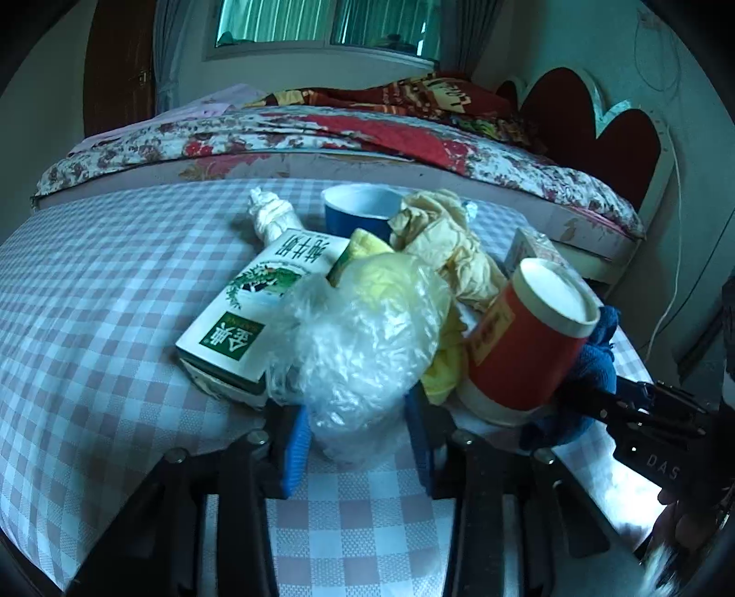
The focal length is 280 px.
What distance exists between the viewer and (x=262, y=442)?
74mm

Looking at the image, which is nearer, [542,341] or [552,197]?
[542,341]

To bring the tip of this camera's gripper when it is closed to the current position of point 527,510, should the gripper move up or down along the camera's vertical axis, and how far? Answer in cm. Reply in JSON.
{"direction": "down", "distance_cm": 1.8}

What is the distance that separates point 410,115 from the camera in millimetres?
1040

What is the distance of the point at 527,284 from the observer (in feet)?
0.360

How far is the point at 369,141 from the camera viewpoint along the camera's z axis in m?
0.425

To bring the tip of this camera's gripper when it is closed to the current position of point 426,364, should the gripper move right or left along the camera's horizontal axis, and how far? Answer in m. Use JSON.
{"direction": "right", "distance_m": 0.027}

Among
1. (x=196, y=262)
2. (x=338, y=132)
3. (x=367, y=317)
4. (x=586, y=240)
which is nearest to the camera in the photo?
(x=367, y=317)

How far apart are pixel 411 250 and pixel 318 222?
142mm

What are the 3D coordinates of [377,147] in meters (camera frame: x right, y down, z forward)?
(0.033, -0.295, 0.437)

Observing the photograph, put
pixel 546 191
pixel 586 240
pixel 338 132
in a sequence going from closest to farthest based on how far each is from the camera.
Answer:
pixel 338 132 → pixel 546 191 → pixel 586 240

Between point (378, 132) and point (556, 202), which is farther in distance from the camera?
point (556, 202)

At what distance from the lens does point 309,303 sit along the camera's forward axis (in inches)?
4.09

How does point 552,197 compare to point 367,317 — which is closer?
point 367,317

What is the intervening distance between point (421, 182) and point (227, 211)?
346mm

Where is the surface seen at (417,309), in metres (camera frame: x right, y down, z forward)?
(0.023, -0.001, 0.109)

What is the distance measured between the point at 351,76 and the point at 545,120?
1193 millimetres

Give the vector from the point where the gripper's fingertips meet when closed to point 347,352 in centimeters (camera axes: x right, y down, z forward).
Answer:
(-0.4, -2.2, -3.6)

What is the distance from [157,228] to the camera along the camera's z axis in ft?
0.858

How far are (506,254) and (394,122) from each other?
0.463 m

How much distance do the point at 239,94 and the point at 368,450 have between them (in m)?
1.680

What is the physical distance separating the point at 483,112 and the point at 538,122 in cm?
40.0

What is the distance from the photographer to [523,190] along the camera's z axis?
19.07 inches

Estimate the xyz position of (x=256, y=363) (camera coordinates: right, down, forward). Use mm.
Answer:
(-46, 22, 117)

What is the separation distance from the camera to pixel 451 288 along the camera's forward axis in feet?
0.699

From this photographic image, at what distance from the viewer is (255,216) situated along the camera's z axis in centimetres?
23.9

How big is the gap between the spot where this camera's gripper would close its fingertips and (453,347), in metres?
0.056
